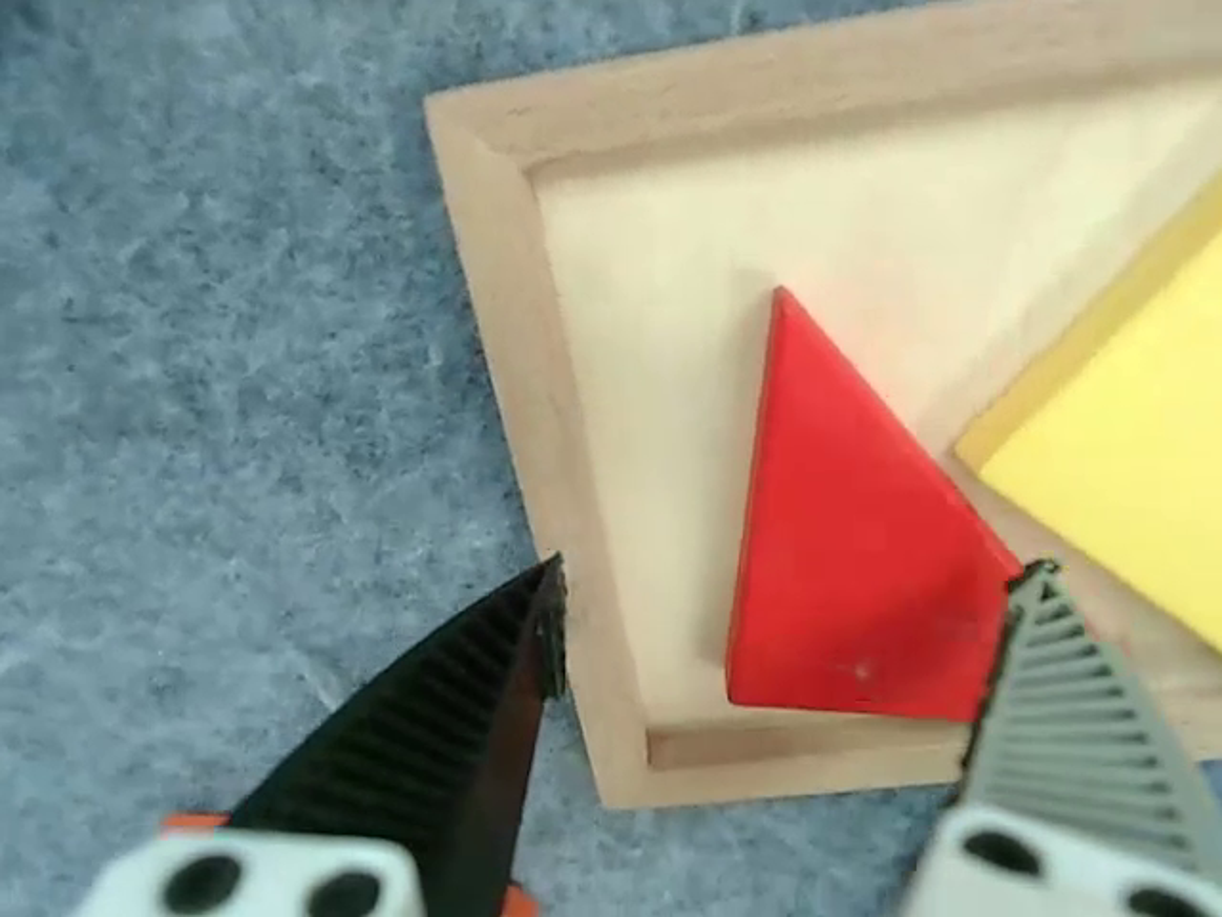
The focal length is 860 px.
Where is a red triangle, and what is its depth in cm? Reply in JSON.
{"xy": [841, 543], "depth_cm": 12.7}
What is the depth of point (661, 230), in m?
0.12
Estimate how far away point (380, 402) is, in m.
0.13
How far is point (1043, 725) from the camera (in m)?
0.09
